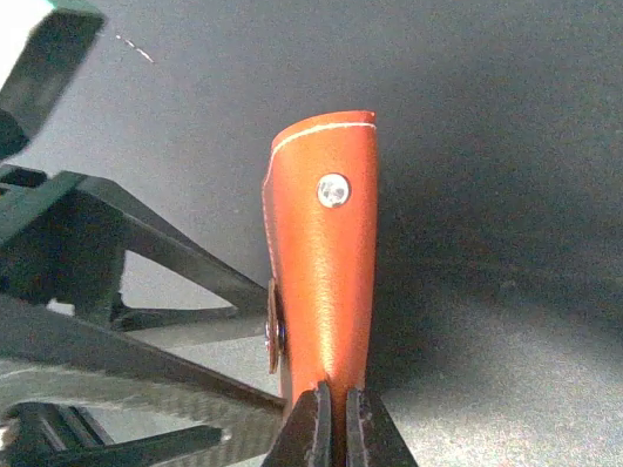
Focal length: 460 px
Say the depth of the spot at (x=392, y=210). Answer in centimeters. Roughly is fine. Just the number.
16
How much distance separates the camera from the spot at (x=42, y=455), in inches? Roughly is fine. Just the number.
4
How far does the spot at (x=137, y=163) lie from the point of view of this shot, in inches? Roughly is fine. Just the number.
10
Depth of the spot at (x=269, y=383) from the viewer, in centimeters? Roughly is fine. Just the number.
19
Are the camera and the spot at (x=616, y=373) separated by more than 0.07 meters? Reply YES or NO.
YES
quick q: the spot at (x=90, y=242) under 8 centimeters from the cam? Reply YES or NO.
NO
